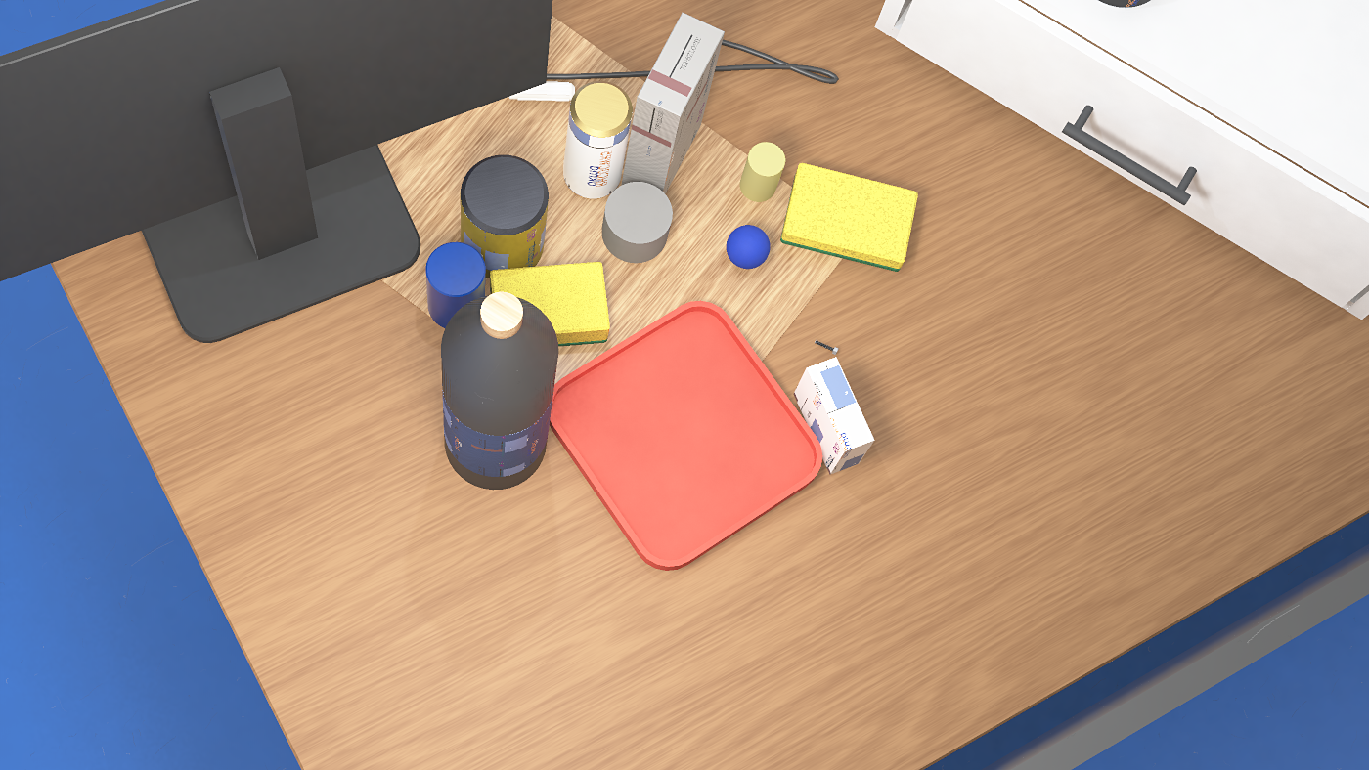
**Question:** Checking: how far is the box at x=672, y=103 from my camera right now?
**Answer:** The box at x=672, y=103 sits about 158 centimeters away.

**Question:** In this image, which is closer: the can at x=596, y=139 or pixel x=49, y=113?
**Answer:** I'd say pixel x=49, y=113.

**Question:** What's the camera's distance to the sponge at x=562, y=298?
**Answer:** 166 centimeters, roughly.

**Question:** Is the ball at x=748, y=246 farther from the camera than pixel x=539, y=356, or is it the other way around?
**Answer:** Farther: the ball at x=748, y=246

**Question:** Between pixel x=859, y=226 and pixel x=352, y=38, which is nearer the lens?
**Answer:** Closer: pixel x=352, y=38

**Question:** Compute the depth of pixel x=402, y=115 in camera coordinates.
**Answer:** 160 centimeters from the camera.

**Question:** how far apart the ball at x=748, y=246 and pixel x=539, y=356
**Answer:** Best guess: 34 centimeters.

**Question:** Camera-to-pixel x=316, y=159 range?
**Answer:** Roughly 161 centimeters.

